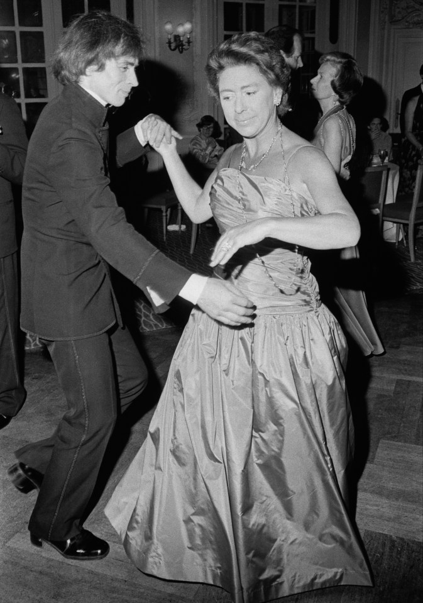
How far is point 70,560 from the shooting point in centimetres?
192

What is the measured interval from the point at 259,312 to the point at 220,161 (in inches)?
22.5

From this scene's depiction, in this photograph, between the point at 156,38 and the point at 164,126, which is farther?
the point at 156,38

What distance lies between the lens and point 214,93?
1.85 m

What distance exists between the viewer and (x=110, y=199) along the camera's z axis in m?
1.55

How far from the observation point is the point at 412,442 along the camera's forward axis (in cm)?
262

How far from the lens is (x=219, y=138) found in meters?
7.95

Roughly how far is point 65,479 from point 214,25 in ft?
25.8

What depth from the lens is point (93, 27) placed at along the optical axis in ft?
5.38

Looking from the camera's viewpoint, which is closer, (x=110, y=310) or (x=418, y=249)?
(x=110, y=310)

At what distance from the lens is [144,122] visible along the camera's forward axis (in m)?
2.00

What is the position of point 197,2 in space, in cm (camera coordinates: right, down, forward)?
(-19, -399, 817)

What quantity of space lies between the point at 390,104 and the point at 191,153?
4541 millimetres

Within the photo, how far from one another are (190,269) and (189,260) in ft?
1.12

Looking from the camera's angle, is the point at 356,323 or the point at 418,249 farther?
the point at 418,249

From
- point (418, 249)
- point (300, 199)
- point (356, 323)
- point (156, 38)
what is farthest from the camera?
point (156, 38)

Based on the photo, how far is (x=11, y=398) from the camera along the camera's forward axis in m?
2.85

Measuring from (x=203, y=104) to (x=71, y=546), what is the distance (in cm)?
752

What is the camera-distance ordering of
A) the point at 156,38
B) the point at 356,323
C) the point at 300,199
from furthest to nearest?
the point at 156,38 > the point at 356,323 > the point at 300,199

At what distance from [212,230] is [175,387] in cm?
517

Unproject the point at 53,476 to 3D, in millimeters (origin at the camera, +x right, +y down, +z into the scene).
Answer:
(-468, 516, 1808)

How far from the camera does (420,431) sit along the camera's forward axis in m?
2.72

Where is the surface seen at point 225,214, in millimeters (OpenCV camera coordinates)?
(43, -256, 1806)
